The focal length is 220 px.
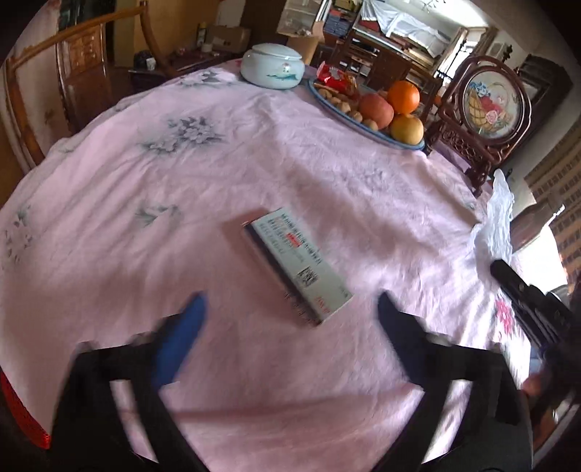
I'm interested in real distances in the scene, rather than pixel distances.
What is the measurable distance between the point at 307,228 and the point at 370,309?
3.96 inches

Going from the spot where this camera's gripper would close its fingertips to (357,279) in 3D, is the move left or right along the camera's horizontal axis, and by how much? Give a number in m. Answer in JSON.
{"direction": "right", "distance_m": 0.064}

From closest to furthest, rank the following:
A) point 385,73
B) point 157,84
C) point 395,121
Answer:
point 395,121 → point 385,73 → point 157,84

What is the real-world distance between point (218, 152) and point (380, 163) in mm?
253

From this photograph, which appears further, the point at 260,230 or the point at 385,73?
the point at 385,73

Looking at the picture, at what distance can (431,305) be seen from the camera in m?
0.214

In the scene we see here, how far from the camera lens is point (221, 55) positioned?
1.412 meters

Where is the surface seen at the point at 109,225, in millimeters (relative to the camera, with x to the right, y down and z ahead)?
(-169, -6, 156)

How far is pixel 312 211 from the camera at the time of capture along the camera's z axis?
23.4 cm

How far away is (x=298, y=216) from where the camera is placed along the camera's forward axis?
0.225m

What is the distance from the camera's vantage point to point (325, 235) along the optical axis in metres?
0.223

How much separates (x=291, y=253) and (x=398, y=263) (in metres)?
0.131

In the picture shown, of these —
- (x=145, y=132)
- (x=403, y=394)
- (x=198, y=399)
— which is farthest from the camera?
(x=145, y=132)

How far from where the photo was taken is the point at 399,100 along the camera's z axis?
1.166 ft

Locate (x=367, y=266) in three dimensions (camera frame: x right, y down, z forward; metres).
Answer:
(0.077, 0.035, 0.217)

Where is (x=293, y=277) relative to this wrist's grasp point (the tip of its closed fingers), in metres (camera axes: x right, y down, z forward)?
(0.002, 0.001, 0.042)

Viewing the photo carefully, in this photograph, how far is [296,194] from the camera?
239 mm

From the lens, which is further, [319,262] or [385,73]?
[385,73]

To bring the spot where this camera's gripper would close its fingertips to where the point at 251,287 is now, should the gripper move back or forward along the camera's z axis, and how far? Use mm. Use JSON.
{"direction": "forward", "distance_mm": 42}

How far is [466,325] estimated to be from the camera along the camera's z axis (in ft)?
0.687

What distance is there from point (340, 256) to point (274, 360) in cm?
11.5

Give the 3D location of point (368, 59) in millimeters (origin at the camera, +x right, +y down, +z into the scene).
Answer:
(1155, -2600, 2479)

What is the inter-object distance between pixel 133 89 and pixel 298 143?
1757 millimetres

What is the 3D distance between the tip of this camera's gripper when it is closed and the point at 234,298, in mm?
57

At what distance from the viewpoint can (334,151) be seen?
311 millimetres

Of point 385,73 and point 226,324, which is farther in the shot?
point 385,73

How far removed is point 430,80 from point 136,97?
1201mm
